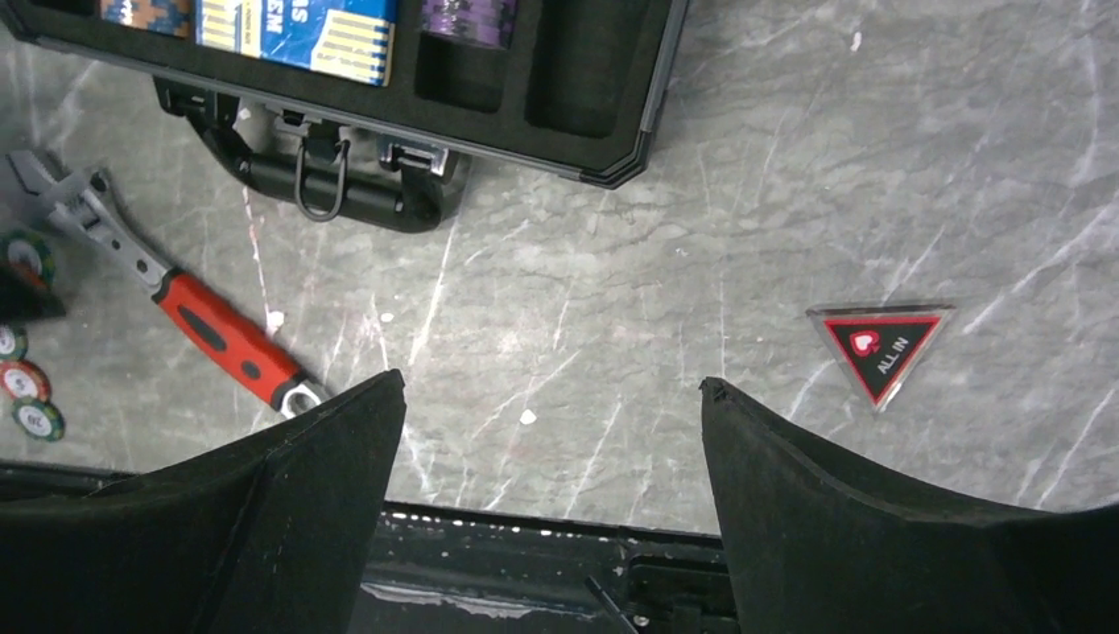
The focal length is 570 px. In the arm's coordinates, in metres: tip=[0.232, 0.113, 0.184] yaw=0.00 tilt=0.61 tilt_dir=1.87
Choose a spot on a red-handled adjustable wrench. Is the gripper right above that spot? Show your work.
Red-handled adjustable wrench: at (75, 201)
Going straight down, the gripper lands at: (627, 259)
Offset right in the image ≈ -0.342 m
Offset up in the image ≈ 0.029 m
Image right, in the arm's axes = (cos(yaw), sin(yaw)) = (cos(0.00), sin(0.00)) = (1.000, 0.000)
Image up, in the arm's axes = (-sin(yaw), cos(yaw)) = (0.000, 1.000)
Move = offset right × image right + offset up × image up = -0.342 × (1.000, 0.000) + 0.029 × (0.000, 1.000) = (-0.342, 0.029) m
Target = tip + move = (0.232, 0.113) + (-0.342, 0.029) = (-0.110, 0.142) m
Length of the move = √((-0.342)² + 0.029²) = 0.343 m
Lined up (within 0.02 m)? 0.343 ≥ 0.02, so no
